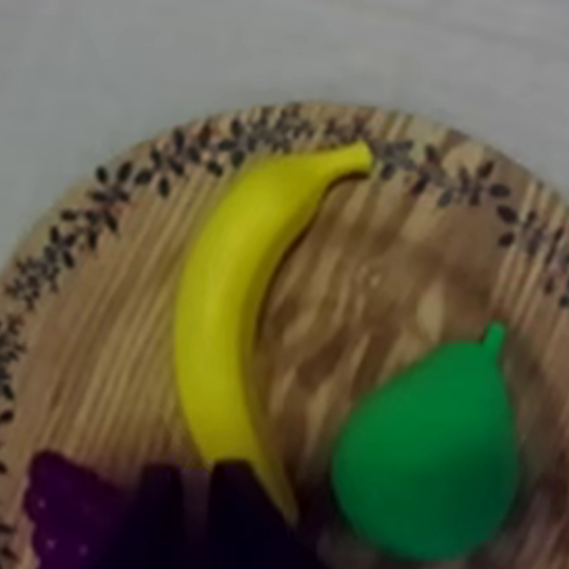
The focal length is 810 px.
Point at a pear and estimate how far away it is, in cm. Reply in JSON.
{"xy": [424, 474], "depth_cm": 27.6}
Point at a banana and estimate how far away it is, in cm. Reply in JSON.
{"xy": [259, 221], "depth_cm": 31.7}
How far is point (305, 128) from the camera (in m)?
0.343
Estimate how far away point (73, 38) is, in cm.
38.7
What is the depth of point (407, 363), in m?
0.329
